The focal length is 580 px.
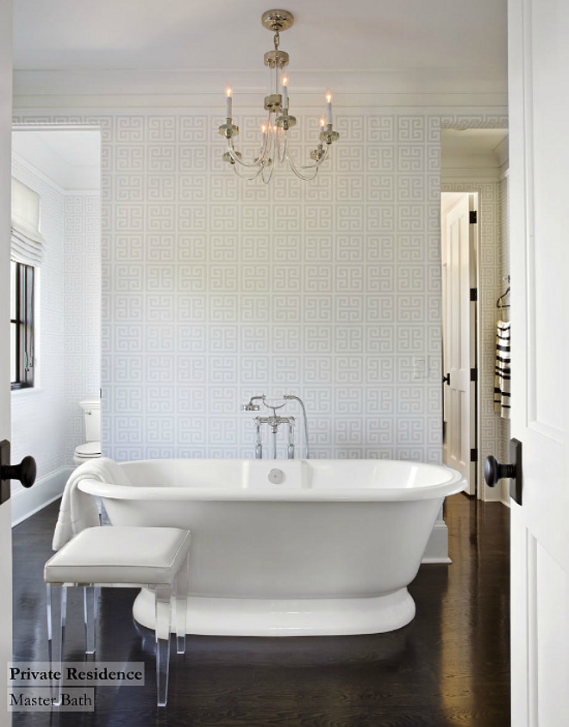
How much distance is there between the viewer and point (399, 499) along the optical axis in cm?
234

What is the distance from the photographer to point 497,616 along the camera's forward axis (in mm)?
2592

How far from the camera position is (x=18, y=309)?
4.42 metres

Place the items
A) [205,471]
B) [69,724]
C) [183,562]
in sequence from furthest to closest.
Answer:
1. [205,471]
2. [183,562]
3. [69,724]

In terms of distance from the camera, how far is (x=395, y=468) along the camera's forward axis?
9.98 ft

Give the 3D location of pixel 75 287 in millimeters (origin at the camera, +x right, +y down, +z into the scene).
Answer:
(-1851, -675, 5148)

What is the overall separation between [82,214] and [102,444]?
255cm

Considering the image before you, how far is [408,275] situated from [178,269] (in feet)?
4.48

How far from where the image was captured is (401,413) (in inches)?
136

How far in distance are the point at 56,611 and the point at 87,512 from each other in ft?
1.46

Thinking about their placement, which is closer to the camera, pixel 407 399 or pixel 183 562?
pixel 183 562

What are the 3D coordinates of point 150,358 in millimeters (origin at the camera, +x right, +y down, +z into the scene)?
(-801, -28, 3477)

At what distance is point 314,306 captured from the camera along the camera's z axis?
11.3 feet

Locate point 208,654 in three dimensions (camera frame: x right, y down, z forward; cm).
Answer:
(-30, 114, 227)

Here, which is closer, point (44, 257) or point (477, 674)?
point (477, 674)

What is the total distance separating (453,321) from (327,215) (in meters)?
2.18

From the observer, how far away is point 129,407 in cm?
348

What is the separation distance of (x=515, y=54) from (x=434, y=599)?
2.44 metres

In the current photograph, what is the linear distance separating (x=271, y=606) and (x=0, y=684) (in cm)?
164

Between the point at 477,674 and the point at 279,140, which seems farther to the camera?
the point at 279,140

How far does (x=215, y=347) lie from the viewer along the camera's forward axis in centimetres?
347

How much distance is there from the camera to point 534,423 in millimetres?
962

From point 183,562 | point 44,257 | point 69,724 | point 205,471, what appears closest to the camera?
point 69,724
